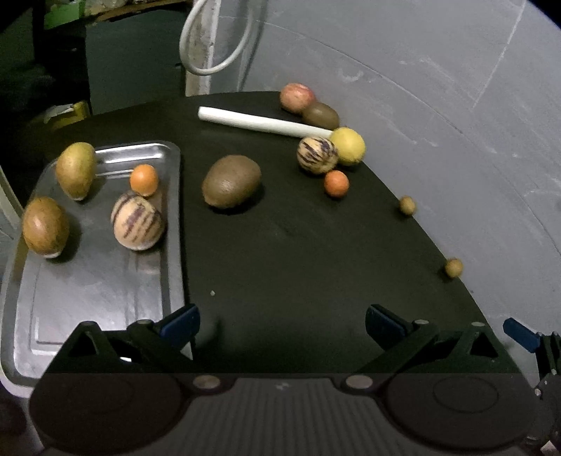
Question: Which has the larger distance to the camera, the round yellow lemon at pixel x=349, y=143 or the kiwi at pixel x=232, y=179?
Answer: It would be the round yellow lemon.

